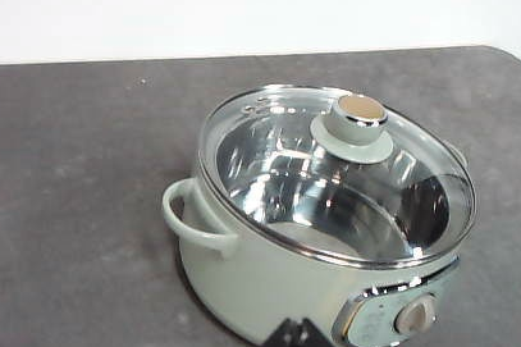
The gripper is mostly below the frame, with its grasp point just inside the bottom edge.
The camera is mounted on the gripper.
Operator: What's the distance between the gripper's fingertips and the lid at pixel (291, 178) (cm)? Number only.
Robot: 44.4
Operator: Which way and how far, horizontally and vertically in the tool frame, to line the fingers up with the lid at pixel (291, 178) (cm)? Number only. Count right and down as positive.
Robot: (-0.5, 8.9)
